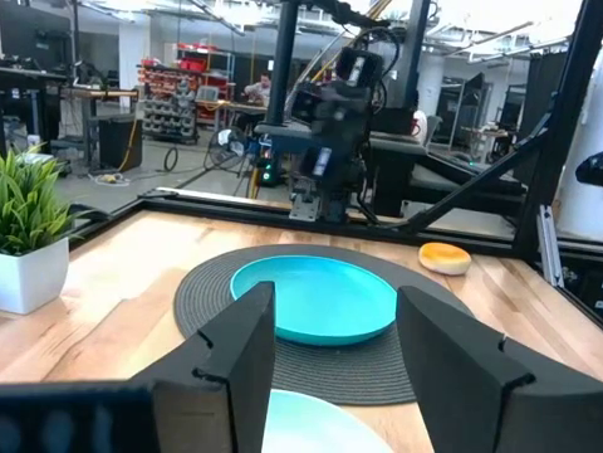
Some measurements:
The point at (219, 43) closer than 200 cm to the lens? No.
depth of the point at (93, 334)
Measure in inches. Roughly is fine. Around 13 in.
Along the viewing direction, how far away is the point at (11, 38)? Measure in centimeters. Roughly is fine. Around 309 cm.
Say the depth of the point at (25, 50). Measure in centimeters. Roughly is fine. Around 321 cm.
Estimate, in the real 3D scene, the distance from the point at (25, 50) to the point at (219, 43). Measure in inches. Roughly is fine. Around 67 in.
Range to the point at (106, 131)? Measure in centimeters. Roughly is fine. Around 342 cm.
